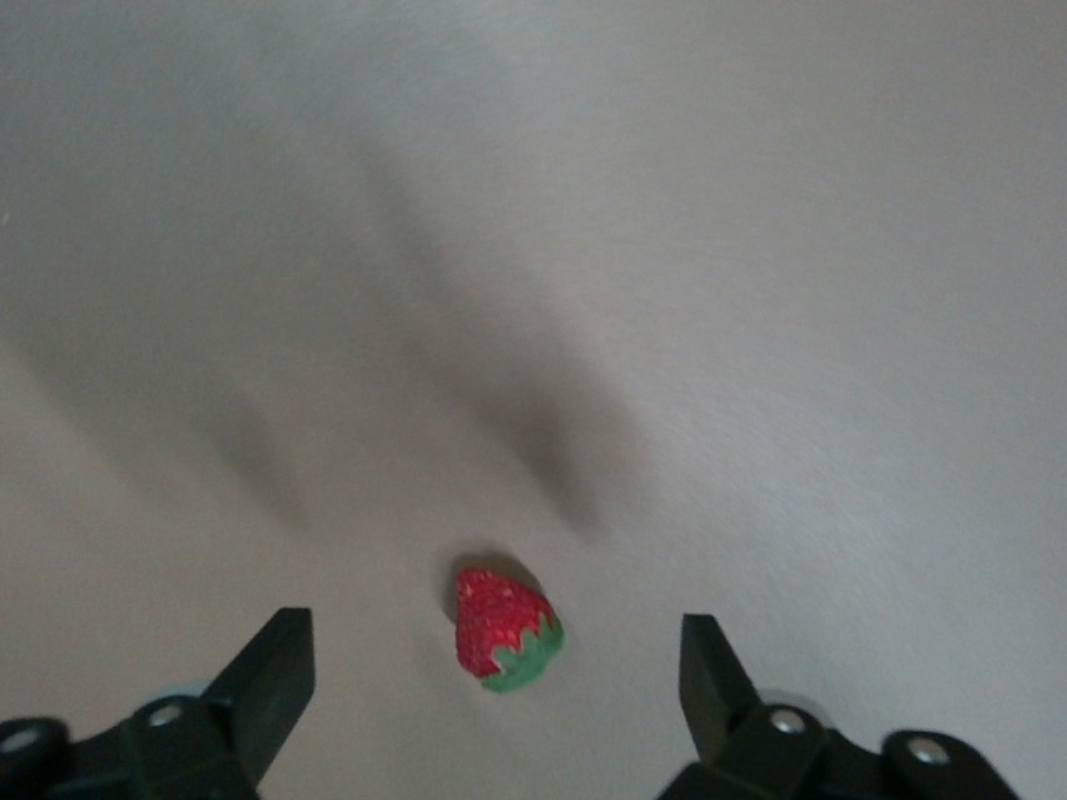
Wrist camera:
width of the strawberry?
That'd be about 0.033m.

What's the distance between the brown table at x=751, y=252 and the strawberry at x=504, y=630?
Somewhere around 0.129m.

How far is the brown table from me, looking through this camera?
Somewhere near 0.182m.

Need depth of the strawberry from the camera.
0.187m.

